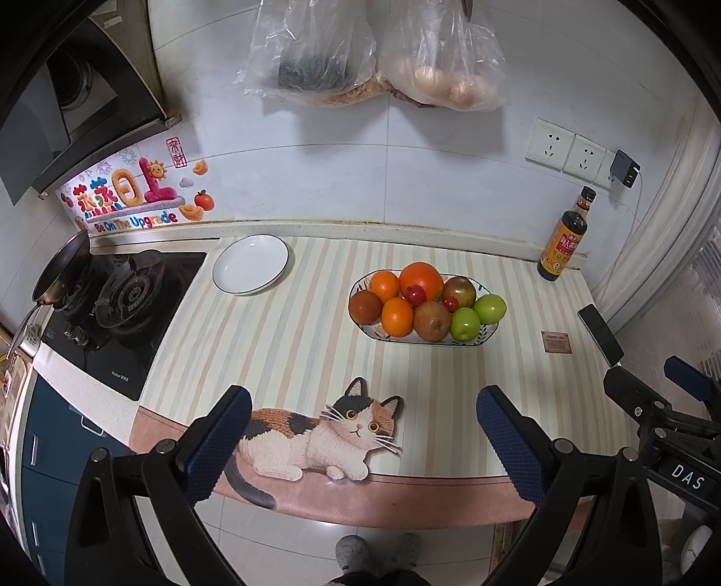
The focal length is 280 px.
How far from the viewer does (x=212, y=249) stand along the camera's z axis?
0.624 meters

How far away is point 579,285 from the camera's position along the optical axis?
1.796ft

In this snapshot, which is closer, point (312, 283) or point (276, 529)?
point (312, 283)

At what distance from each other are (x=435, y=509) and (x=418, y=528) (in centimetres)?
3.8

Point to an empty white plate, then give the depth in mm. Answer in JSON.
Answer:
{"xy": [250, 264], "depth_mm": 578}

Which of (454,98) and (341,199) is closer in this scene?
(454,98)

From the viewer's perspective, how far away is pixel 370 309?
1.438 feet

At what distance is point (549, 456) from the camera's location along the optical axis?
6.1cm

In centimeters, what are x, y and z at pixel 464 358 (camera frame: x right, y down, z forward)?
(17.5, 8.9, 45.2)

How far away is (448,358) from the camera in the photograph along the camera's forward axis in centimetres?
45.3

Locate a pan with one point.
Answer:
(62, 266)

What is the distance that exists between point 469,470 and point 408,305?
280mm

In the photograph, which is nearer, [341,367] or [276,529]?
[341,367]

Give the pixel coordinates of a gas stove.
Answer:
(123, 293)

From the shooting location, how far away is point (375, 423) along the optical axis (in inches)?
15.44

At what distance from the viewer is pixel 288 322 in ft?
1.638

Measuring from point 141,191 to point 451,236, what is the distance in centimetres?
82.8

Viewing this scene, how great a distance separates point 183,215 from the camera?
609 millimetres

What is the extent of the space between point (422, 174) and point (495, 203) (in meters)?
0.168

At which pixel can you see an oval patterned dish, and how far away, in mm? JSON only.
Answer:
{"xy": [468, 340], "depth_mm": 434}

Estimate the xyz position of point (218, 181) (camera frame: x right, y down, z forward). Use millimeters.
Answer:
(-330, -285, 523)
